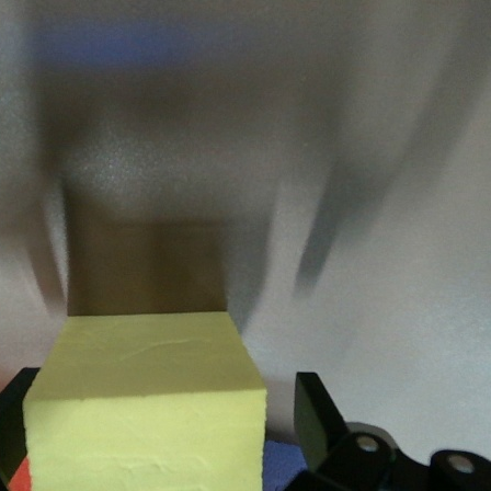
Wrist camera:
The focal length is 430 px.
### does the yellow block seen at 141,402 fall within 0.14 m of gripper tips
yes

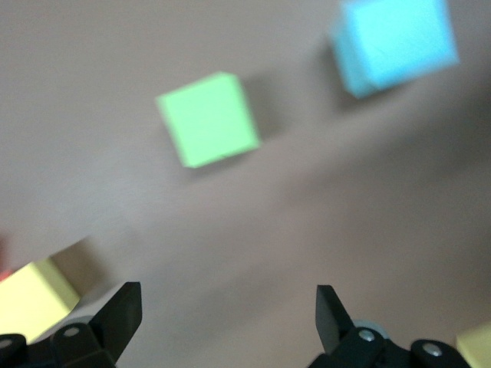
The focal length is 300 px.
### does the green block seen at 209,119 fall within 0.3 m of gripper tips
yes

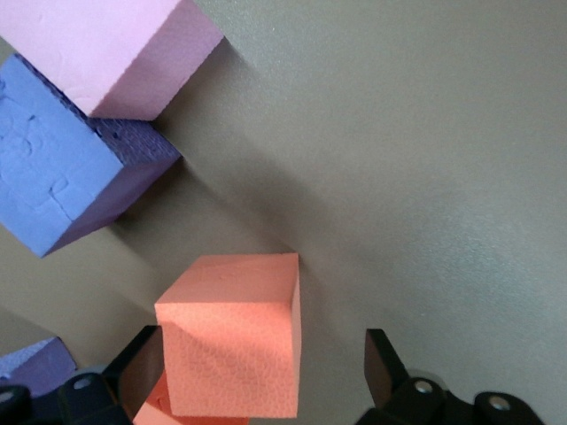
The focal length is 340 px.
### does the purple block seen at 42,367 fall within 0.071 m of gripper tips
no

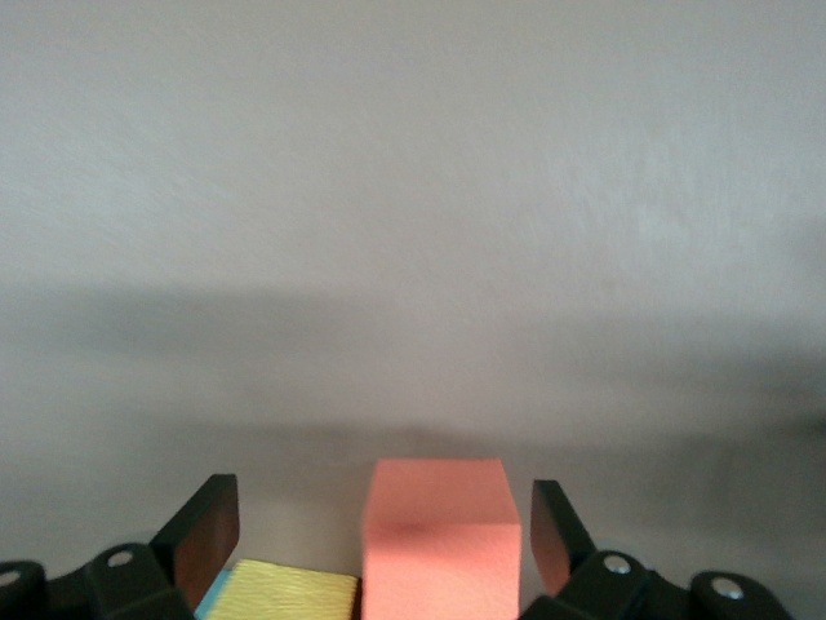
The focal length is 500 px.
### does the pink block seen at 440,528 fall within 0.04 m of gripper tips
yes

